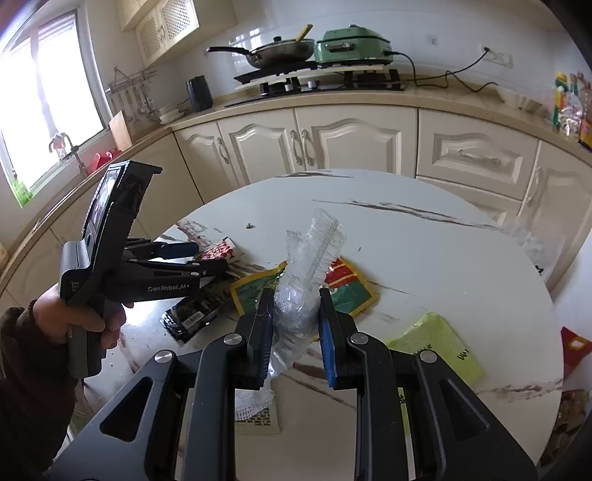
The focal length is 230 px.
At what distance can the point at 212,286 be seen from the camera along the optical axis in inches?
8.52

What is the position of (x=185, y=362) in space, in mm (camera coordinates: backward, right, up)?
(-65, -38, -44)

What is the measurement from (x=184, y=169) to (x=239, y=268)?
3.922 ft

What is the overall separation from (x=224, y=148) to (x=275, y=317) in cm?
101.5

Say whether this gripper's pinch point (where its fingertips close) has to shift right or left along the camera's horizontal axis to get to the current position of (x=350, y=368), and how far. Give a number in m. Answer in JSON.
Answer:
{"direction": "right", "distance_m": 0.018}

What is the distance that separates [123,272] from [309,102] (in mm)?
699

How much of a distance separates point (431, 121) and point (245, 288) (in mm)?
628

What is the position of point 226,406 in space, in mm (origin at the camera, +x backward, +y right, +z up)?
(-45, -17, -43)

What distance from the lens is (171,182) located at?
1.144 m

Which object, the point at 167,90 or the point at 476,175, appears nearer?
the point at 476,175

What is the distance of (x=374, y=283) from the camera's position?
196 millimetres

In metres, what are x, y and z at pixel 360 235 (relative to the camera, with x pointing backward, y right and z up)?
(-0.245, 0.074, 0.002)

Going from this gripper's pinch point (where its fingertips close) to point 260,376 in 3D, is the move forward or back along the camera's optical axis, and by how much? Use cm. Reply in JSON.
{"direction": "back", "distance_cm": 6.7}

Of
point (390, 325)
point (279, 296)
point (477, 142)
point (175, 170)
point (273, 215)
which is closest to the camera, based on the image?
point (279, 296)

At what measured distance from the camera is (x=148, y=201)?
104.7 centimetres

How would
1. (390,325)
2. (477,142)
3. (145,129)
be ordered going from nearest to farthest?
(390,325)
(477,142)
(145,129)

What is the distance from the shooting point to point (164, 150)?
1.048 meters

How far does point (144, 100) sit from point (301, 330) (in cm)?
189.7

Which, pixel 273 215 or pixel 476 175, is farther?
pixel 476 175

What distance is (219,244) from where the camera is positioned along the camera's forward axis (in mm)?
279

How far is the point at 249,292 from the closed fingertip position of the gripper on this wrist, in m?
0.090

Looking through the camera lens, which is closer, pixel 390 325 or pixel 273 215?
pixel 390 325

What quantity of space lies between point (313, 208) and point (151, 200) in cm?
111.0

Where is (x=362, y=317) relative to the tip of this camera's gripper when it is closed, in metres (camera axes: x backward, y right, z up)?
(-0.045, 0.056, -0.030)

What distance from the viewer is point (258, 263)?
24.4 cm

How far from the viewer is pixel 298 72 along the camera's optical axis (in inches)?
26.82

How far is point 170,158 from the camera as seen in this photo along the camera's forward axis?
109.2 centimetres
